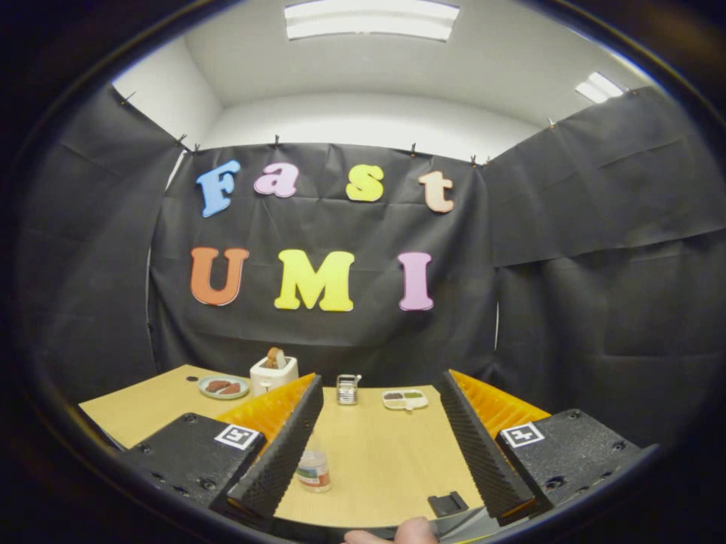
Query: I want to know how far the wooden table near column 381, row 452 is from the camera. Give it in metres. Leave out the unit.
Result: 0.451
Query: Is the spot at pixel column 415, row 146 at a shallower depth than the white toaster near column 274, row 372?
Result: No
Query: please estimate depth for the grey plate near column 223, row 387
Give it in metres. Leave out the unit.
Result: 0.744
